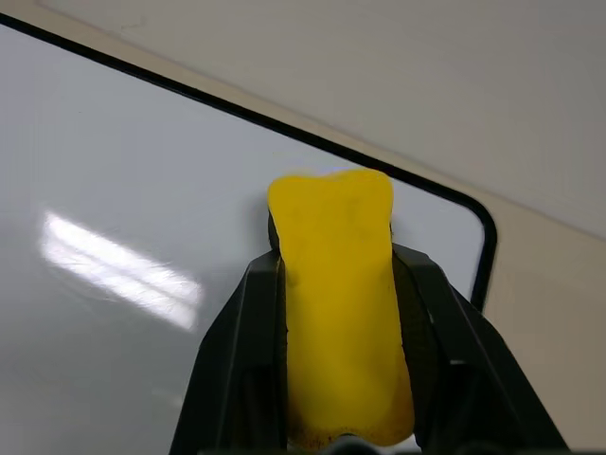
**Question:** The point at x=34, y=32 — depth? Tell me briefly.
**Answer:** Maybe 14.5 cm.

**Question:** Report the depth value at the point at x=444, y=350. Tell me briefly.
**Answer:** 6.4 cm, roughly.

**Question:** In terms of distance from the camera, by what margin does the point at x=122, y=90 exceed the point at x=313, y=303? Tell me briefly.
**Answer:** It's 5.3 cm deeper.

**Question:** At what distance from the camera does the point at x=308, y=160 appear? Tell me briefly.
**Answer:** It's about 13.9 cm away.

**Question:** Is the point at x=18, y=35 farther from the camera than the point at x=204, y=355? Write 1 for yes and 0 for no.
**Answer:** 1

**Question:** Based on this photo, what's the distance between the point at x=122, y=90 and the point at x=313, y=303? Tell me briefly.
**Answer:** Straight line: 11.3 cm.

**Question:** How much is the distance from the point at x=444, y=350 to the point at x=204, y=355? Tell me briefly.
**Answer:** Best guess: 4.1 cm.

